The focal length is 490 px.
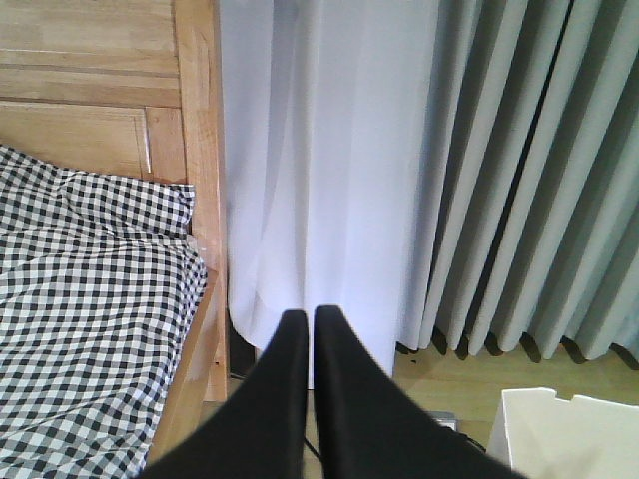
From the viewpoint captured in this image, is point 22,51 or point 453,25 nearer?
point 22,51

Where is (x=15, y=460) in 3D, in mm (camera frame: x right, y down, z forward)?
(-292, 240, 495)

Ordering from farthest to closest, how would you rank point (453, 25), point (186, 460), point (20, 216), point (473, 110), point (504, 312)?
point (504, 312), point (473, 110), point (453, 25), point (20, 216), point (186, 460)

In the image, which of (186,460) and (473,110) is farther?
(473,110)

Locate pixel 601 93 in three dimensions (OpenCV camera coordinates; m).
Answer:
(0.619, -0.267, 1.063)

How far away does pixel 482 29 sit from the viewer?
3.341ft

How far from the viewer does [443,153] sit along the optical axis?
1.111 m

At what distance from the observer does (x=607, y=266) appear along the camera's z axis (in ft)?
4.358

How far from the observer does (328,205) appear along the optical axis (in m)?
1.041

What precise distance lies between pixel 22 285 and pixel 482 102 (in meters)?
0.924

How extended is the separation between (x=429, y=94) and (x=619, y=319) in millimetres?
866

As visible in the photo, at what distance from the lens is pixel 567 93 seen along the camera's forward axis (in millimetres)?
1054

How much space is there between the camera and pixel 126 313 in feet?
2.404

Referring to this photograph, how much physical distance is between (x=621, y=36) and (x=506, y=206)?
1.387 feet

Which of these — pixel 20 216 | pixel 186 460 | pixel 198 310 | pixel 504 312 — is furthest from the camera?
pixel 504 312

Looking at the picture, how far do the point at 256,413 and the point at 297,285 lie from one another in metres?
1.040

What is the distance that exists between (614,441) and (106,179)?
3.089 feet

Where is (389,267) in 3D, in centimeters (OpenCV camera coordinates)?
(18.0, 11.1, 111.4)

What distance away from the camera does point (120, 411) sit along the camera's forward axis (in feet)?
1.966

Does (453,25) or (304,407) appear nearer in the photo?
(304,407)

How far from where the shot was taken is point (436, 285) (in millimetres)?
1301

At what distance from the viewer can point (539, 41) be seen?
100.4 centimetres

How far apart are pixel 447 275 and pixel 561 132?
1.432ft
